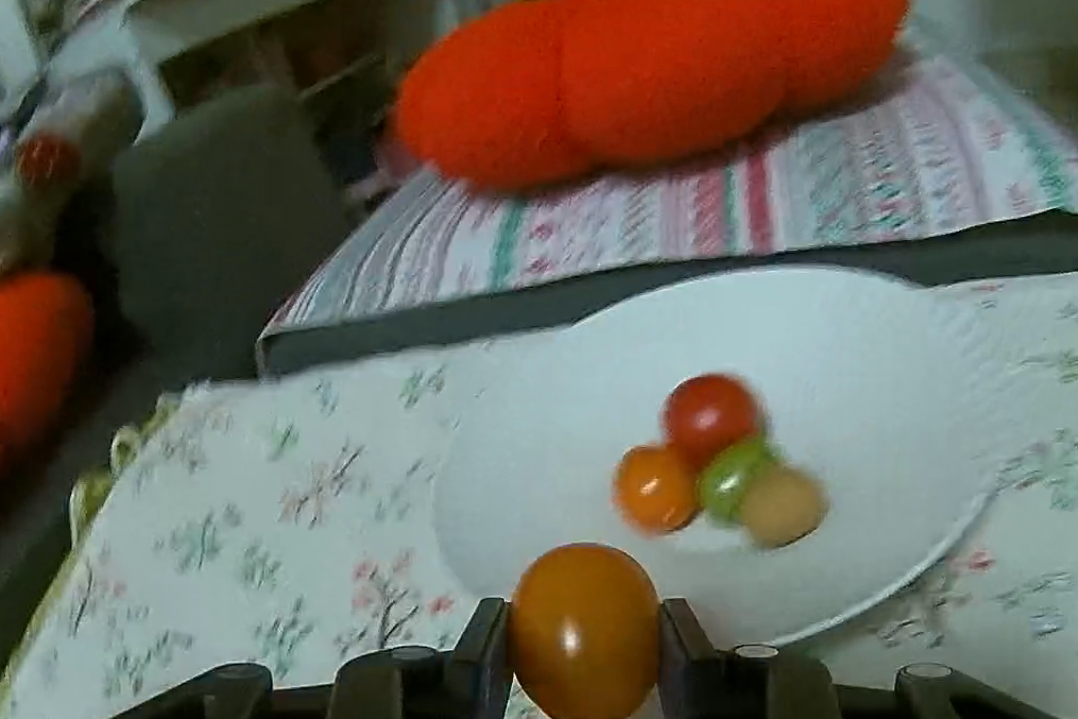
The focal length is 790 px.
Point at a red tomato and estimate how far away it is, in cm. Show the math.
Pixel: (708, 411)
Edges: (666, 440), (750, 390)
Span in pixels = √((750 − 666)² + (440 − 390)²) = 98 px
Physical span ≈ 3.7 cm
Distance from the camera = focal length × physical span / span in pixels = 790 × 3.7 / 98 = 29.8 cm
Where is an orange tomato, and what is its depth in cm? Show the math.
Pixel: (655, 483)
Edges: (651, 444), (658, 533)
Span in pixels = √((658 − 651)² + (533 − 444)²) = 89 px
Physical span ≈ 3.2 cm
Distance from the camera = focal length × physical span / span in pixels = 790 × 3.2 / 89 = 28.4 cm
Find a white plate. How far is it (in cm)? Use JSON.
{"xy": [874, 378], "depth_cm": 29.1}
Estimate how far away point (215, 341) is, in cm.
55.3
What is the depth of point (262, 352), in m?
0.496
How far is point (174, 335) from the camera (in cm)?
56.4
